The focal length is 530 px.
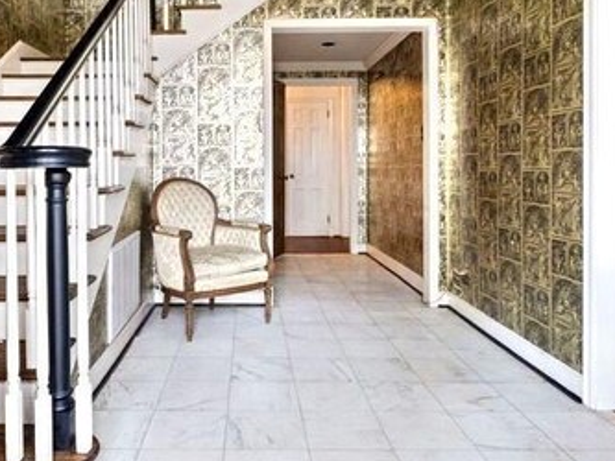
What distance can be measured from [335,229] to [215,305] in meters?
4.18

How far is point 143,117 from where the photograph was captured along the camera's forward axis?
3232 millimetres

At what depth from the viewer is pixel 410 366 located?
3.11 m

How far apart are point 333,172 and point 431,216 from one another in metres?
3.76

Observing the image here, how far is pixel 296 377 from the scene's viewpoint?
2.87m

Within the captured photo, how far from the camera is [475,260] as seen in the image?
3957mm

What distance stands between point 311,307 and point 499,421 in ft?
6.56

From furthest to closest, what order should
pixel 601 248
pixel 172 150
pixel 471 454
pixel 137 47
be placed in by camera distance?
pixel 172 150
pixel 137 47
pixel 601 248
pixel 471 454

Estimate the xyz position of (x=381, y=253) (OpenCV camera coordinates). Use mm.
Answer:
(810, 235, 6308)

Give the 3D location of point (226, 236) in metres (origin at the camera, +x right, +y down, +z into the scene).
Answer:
(-0.65, 0.04, 4.10)

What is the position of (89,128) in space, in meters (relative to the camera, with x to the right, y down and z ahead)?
(-0.99, -0.47, 2.25)

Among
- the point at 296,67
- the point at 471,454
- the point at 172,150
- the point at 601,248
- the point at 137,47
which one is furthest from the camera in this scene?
the point at 296,67

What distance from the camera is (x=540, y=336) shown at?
3.10 metres

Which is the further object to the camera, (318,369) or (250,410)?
(318,369)

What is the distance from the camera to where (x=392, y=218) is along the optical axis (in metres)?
5.79

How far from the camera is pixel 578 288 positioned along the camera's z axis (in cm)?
274

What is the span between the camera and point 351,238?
7.00 meters

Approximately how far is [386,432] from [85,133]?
1819mm

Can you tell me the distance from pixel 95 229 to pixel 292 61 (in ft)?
15.9

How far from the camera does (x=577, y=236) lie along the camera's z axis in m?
2.73

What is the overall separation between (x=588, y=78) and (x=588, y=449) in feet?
5.19

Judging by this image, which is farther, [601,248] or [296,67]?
[296,67]

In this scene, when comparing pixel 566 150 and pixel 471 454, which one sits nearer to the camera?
pixel 471 454
